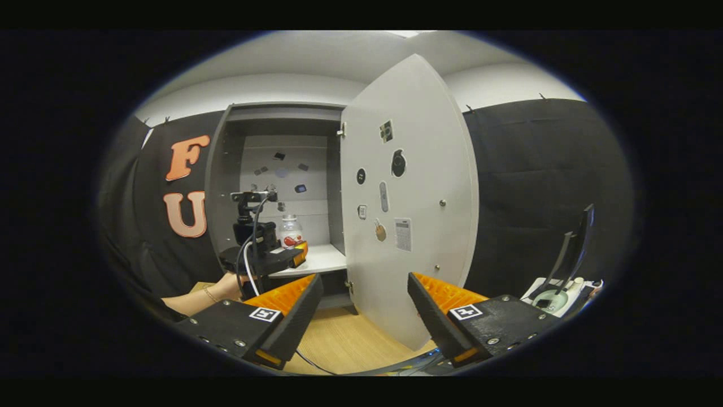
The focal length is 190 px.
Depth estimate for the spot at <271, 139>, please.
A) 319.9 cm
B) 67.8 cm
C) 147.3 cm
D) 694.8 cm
B
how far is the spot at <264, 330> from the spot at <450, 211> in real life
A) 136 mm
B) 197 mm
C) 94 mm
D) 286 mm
B
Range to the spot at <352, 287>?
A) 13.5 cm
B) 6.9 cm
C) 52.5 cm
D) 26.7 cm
C
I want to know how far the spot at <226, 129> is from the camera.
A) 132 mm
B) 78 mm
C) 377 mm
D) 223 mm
C
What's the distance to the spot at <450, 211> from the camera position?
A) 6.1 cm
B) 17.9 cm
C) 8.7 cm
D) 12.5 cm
B
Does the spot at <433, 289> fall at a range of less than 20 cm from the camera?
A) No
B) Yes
B
